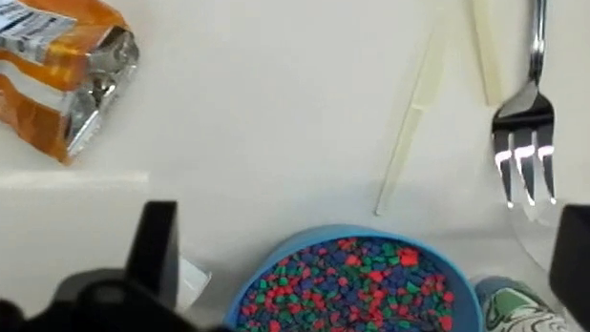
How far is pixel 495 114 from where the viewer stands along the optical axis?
1.601 feet

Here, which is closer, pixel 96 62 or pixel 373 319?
pixel 96 62

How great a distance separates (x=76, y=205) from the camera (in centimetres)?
46.9

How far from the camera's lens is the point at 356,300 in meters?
0.485

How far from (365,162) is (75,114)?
20.1 cm

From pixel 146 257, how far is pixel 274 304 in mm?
359

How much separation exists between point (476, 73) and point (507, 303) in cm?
15.8

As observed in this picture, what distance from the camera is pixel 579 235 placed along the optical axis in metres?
0.154

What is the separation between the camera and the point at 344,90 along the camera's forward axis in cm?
46.5

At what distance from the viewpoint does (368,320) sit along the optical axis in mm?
490

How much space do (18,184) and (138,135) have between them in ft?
0.290

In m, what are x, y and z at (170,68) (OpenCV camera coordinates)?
(-0.080, -0.063, 0.442)

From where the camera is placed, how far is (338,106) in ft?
1.540

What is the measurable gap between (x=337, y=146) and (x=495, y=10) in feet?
0.437

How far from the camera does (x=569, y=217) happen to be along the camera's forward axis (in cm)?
15.9

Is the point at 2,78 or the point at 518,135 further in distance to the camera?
the point at 518,135

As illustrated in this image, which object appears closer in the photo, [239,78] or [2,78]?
[2,78]

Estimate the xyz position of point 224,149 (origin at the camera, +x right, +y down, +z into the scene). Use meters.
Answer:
(-0.048, -0.011, 0.469)

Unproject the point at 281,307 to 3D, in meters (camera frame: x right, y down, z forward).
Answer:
(-0.010, 0.097, 0.481)

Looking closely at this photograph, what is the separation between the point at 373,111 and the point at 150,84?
14.9 cm

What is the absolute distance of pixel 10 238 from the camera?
47.1 centimetres
